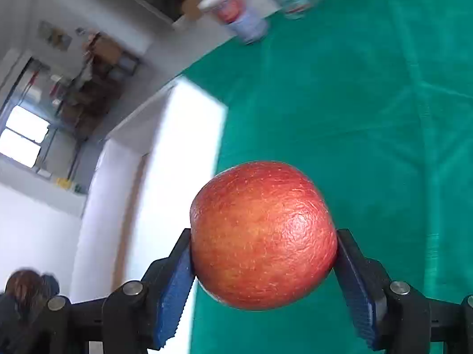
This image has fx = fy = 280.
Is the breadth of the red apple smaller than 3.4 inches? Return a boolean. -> True
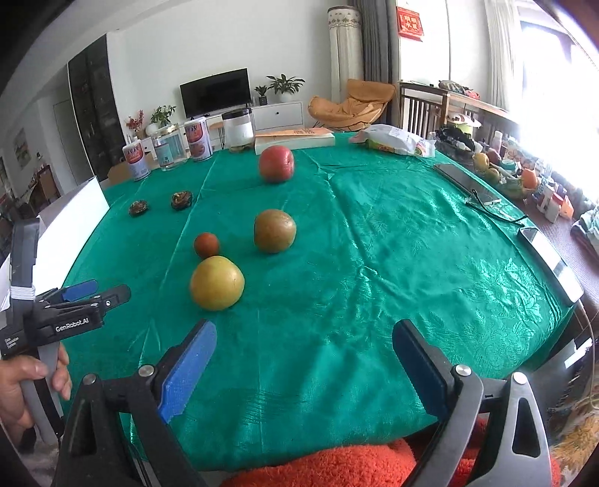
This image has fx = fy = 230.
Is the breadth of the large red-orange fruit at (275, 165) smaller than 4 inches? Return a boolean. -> True
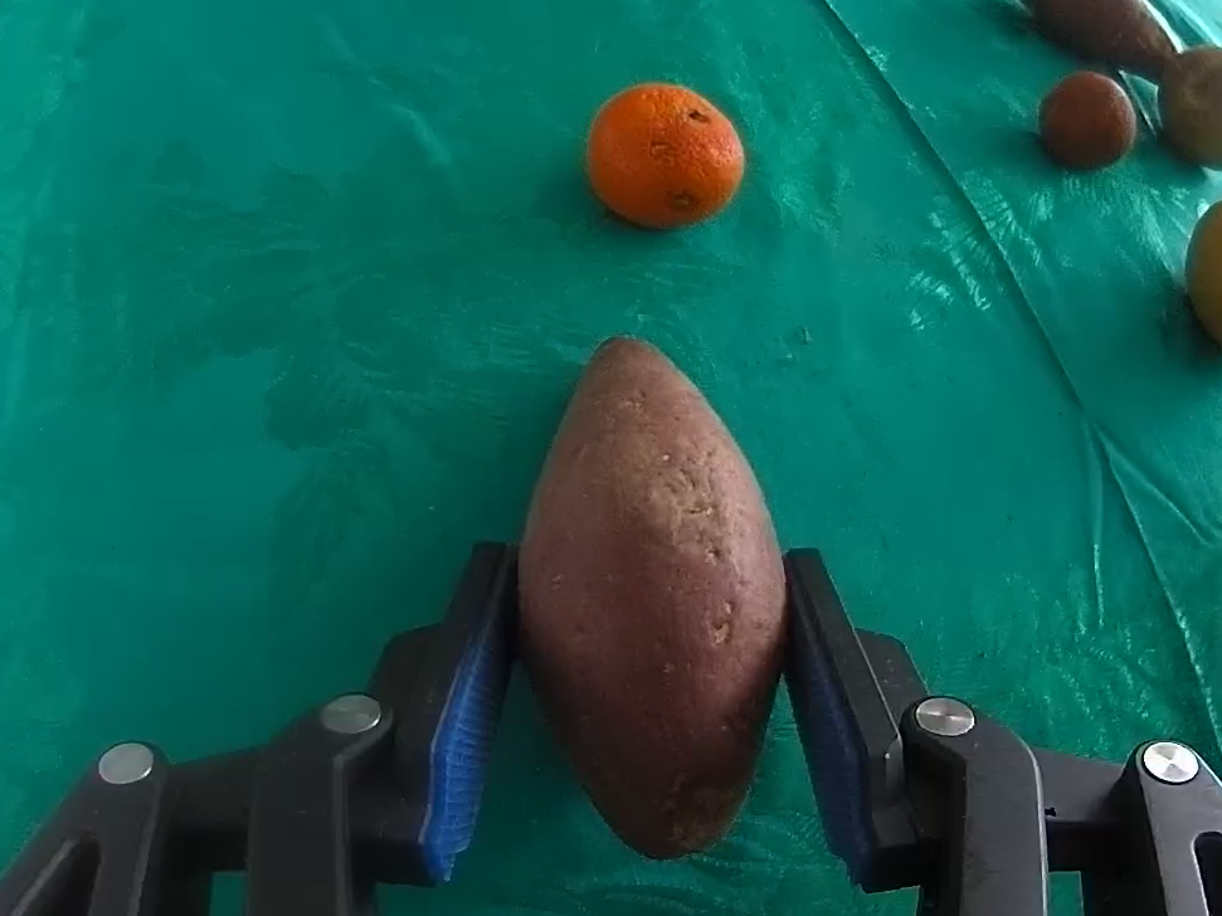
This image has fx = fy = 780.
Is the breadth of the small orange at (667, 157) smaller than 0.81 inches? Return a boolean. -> False
